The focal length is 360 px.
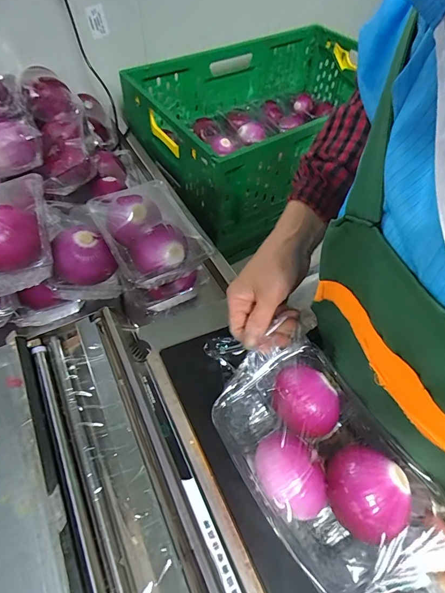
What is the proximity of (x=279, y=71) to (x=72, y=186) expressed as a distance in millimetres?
841

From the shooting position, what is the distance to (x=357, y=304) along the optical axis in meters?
0.264

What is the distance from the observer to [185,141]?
719 mm

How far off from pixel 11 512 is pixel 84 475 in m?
0.058

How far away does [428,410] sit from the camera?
228 millimetres

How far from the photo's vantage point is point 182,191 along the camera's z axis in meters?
0.810

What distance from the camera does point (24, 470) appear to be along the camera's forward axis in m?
0.303

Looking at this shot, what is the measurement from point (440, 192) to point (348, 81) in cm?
114.0

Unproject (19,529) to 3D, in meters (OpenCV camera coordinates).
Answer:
(-0.158, 0.182, 0.279)

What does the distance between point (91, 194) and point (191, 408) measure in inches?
21.01

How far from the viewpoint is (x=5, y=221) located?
0.445m

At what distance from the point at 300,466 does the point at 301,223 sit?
0.224 metres

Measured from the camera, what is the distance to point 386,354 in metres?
0.248

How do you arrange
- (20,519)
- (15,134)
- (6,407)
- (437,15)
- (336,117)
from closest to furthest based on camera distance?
(437,15) → (20,519) → (6,407) → (336,117) → (15,134)

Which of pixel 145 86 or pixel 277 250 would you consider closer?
pixel 277 250

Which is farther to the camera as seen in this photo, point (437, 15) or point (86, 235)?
point (86, 235)

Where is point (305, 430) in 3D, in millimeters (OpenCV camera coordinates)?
(71, 115, 316)

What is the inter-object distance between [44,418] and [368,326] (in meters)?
0.291

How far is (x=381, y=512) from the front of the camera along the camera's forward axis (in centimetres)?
27.8

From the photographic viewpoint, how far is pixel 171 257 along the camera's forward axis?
48.1 centimetres

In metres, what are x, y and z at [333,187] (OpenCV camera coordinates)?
(0.112, -0.111, 0.369)

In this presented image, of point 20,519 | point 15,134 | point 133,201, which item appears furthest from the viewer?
point 15,134

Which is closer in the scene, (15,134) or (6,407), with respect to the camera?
(6,407)
